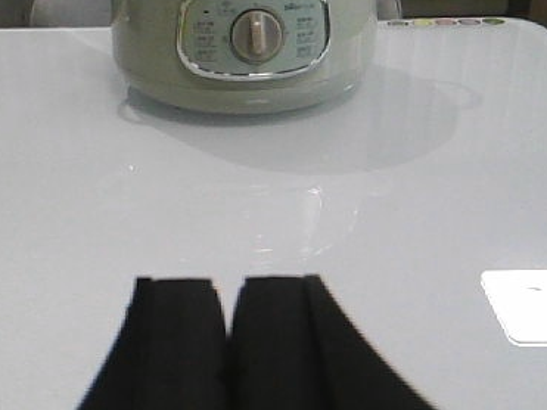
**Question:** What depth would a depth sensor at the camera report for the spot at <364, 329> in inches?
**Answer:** The camera is 15.4 in from the spot at <364, 329>.

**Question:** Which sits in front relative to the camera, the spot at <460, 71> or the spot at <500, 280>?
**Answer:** The spot at <500, 280> is closer.

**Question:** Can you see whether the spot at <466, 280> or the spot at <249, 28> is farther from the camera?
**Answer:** Farther: the spot at <249, 28>

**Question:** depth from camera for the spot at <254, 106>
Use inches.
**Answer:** The spot at <254, 106> sits about 23.3 in away.

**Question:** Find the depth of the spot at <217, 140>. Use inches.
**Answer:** The depth is 23.1 in.

